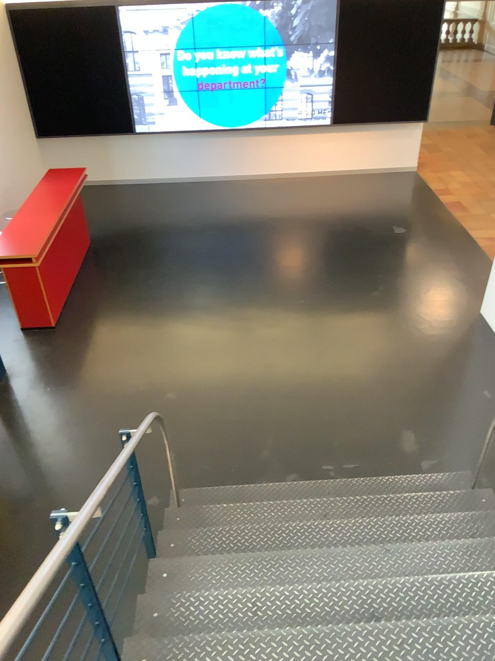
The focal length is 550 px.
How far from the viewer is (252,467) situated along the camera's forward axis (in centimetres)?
423

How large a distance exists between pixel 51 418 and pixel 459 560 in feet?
11.1

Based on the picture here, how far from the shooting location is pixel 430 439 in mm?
4422

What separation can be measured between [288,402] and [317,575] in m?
2.20

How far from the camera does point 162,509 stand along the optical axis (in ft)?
11.9

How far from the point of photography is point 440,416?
4.64 metres

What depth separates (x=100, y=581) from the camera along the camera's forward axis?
240cm

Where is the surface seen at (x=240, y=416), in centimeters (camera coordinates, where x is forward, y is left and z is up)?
(472, 6, -79)

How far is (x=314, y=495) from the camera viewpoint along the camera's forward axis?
371 centimetres

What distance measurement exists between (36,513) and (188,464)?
44.5 inches

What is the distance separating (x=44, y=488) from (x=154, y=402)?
1159mm

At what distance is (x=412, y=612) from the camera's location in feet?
7.82

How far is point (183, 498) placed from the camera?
3807mm

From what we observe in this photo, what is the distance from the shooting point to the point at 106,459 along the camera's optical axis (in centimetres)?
430

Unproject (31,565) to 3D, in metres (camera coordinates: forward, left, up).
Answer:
(3.54, 1.38, -1.55)

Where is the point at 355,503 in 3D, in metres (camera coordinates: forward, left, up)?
(3.54, -0.70, -1.16)

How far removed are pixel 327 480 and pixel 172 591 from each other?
65.3 inches
